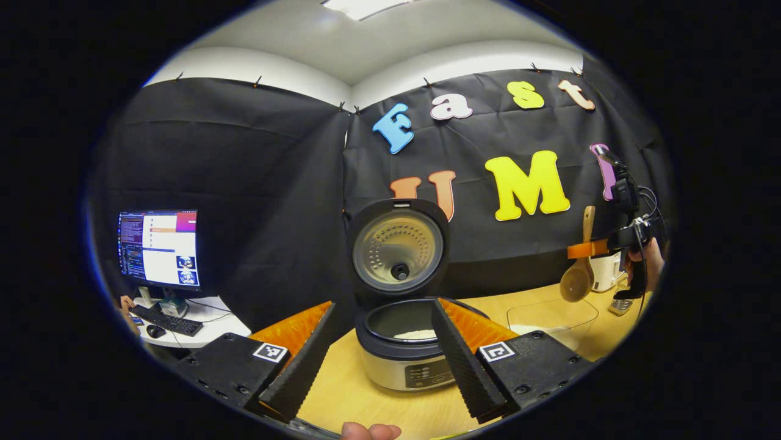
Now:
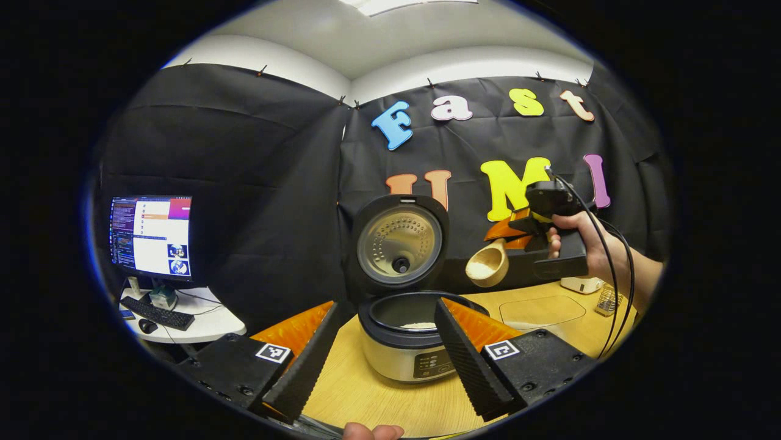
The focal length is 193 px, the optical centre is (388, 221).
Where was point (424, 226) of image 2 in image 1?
[423, 230]
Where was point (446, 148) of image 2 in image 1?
[448, 148]
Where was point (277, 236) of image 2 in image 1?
[284, 245]
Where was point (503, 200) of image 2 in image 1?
[511, 198]
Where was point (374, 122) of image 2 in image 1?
[375, 126]
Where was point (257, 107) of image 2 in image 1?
[256, 120]
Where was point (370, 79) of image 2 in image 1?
[369, 83]
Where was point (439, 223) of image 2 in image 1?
[438, 226]
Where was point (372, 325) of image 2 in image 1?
[367, 336]
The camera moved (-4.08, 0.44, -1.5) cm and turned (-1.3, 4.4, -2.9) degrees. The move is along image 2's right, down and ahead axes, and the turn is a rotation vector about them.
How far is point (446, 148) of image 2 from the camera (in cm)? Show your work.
Match in image 1: (448, 148)
Lens distortion: too large to triangulate
Estimated depth ≈ 84.3 cm
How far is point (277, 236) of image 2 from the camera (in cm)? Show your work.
Match in image 1: (284, 245)
Lens distortion: too large to triangulate
Estimated depth ≈ 76.4 cm
